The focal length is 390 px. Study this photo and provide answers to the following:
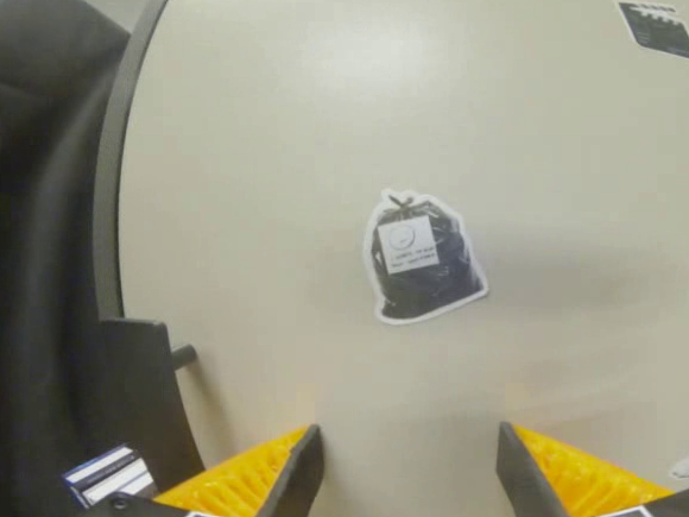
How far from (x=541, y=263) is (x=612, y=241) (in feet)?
0.117

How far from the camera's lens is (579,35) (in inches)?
5.57

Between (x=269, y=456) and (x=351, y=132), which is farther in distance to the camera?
(x=351, y=132)

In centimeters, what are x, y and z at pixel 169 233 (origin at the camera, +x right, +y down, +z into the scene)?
(-8.3, -1.4, 17.0)

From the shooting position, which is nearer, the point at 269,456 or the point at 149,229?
the point at 269,456

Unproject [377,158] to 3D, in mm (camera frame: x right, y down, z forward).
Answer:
(12, -47, 154)

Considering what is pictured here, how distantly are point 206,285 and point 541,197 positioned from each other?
149 mm

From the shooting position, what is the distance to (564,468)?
0.093 meters

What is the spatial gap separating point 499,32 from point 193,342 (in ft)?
0.725

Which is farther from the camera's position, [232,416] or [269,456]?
[232,416]

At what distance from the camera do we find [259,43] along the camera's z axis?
16.9cm

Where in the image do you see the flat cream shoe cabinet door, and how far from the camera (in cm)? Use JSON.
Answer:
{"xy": [480, 127], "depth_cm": 14.8}

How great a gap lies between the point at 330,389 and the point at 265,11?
0.222 m

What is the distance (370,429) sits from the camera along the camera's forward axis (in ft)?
0.493

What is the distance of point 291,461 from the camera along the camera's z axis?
0.117 m

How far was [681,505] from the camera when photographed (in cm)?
4.6

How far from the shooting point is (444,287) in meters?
0.147

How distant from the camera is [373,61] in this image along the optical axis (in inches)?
6.21
